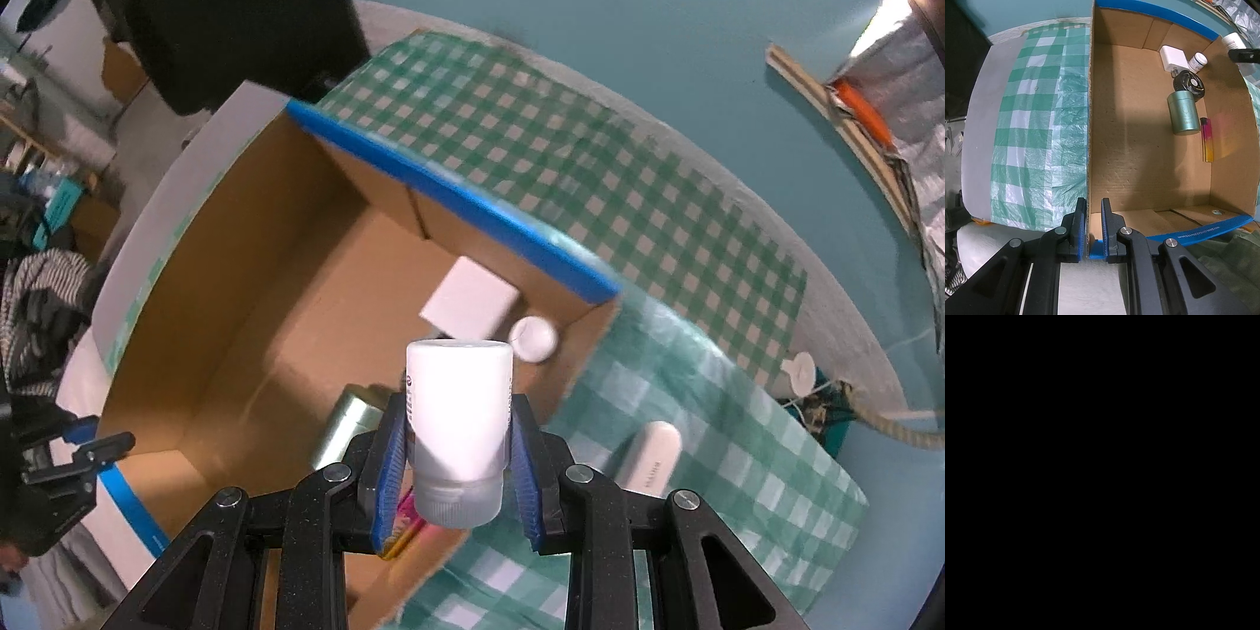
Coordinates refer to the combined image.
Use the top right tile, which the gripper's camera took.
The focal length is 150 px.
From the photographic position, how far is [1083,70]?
0.22 meters

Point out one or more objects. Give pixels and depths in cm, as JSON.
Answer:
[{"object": "box", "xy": [1142, 145], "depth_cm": 21.3}]

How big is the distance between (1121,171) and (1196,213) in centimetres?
13.5

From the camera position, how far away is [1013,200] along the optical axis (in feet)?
0.64

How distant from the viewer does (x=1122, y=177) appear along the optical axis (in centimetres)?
20.8

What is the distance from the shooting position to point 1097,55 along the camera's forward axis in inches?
8.62

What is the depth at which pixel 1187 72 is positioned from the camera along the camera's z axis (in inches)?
7.92

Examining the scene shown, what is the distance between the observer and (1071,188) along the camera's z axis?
0.20 metres

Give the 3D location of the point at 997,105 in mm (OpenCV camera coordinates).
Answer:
(-183, -95, 203)

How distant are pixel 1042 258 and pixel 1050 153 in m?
0.17

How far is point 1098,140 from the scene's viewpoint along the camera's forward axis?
0.21 meters

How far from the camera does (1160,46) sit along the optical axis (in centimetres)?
21.1

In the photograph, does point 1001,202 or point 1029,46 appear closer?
point 1001,202

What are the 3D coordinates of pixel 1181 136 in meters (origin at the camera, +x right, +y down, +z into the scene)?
(0.129, -0.035, 0.219)

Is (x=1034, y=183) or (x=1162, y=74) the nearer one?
(x=1034, y=183)

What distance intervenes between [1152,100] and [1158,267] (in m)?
0.23

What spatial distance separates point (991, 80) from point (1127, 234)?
0.33 metres
